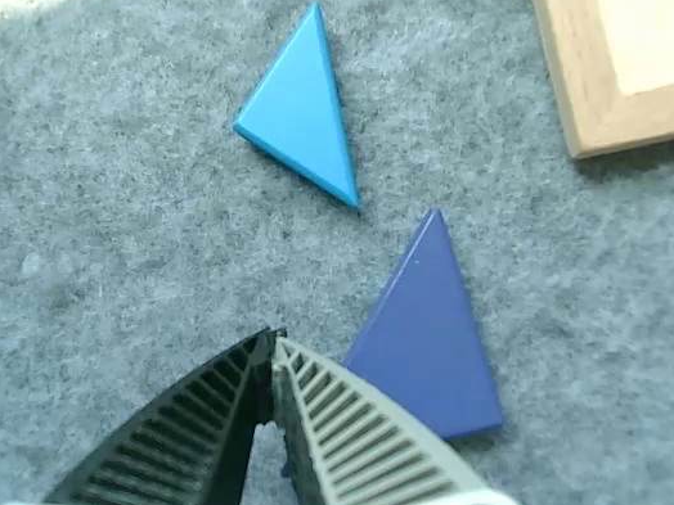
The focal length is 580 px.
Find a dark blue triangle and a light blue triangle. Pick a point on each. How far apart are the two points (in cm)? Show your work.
Dark blue triangle: at (425, 332), depth: about 12.0 cm
Light blue triangle: at (302, 107), depth: about 12.8 cm
Gap across the image: about 5.5 cm
Depth gap = 12.8 - 12.0 = 0.8 cm
Distance = sqrt(gap across the image^2 + depth gap^2) = sqrt(5.5^2 + 0.8^2) = 5.6 cm
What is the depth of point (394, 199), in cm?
13.2
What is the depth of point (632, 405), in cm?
12.0
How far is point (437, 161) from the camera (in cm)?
13.1
